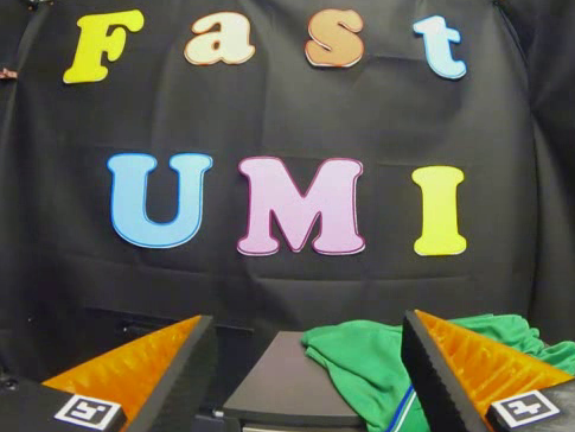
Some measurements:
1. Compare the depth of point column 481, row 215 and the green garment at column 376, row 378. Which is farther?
Point column 481, row 215.
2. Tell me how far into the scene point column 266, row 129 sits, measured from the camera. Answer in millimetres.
About 1098 millimetres.
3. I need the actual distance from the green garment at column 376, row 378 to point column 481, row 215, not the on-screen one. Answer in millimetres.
About 842 millimetres.
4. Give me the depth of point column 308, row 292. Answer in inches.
About 41.2 inches.
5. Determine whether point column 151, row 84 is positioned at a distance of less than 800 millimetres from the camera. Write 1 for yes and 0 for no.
0
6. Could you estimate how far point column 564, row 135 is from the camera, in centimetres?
About 89.2 centimetres.
